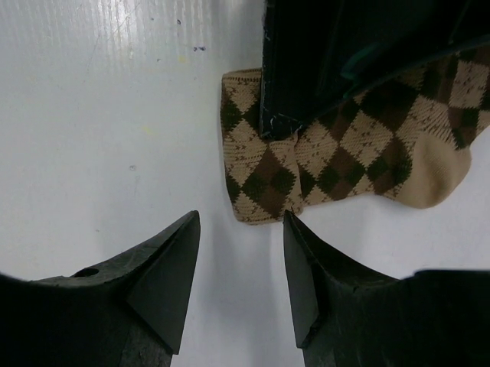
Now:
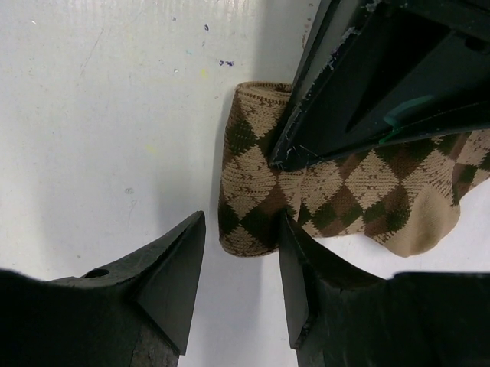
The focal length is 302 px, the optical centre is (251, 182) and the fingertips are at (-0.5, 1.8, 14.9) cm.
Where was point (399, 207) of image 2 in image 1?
[399, 159]
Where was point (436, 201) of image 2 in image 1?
[436, 147]
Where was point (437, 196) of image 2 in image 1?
[436, 141]
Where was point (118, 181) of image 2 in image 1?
[122, 160]
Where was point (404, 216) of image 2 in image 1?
[407, 166]
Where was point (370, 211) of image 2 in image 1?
[373, 168]
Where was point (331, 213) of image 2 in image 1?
[334, 175]
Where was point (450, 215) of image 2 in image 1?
[458, 160]
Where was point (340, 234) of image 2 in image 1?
[349, 195]
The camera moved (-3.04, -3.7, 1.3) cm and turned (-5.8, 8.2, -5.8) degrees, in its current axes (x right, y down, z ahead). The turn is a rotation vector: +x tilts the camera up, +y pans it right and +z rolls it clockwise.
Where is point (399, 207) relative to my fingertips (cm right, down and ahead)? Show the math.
In image 1: (399, 159)
Lens distortion: small
With the camera's turn undone = (399, 159) rotated by (5.8, -8.2, 5.8) degrees = (353, 142)
Disparity in y = 142 - 207 = -65 px
Pixels from centre = 142 - 182 = -40 px
Depth = (focal length * move down - pixels from centre * move ahead) / disparity = (302 * (-3.7) - (-40) * 1.3) / (-65) = (-1117.4 - (-52)) / (-65) = -1065.4 / (-65) = 16.4 cm
Right of the camera = (x - centre x) * depth / focal length = (399 - 251) * 16.4 / 302 = 8.0 cm
Down from the camera = (y - centre y) * depth / focal length = (207 - 182) * 16.4 / 302 = 1.4 cm
From the fingertips = (right, down, depth) - fingertips = (8.0, 1.4, 16.4) - (-0.5, 1.8, 14.9) = (8.5, -0.4, 1.5) cm
Between the fingers? no
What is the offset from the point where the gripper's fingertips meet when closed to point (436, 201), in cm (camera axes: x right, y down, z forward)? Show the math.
In image 1: (436, 147)
Lens distortion: small
With the camera's turn undone = (436, 147) rotated by (5.8, -8.2, 5.8) degrees = (387, 135)
Disparity in y = 135 - 201 = -66 px
Pixels from centre = 135 - 182 = -47 px
Depth = (focal length * move down - pixels from centre * move ahead) / disparity = (302 * (-3.7) - (-47) * 1.3) / (-66) = (-1117.4 - (-61.1)) / (-66) = -1056.3 / (-66) = 16.0 cm
Right of the camera: about 9.9 cm
Down from the camera: about 1.1 cm
From the fingertips = (right, down, depth) - fingertips = (9.9, 1.1, 16.0) - (-0.5, 1.8, 14.9) = (10.4, -0.7, 1.1) cm
Between the fingers? no
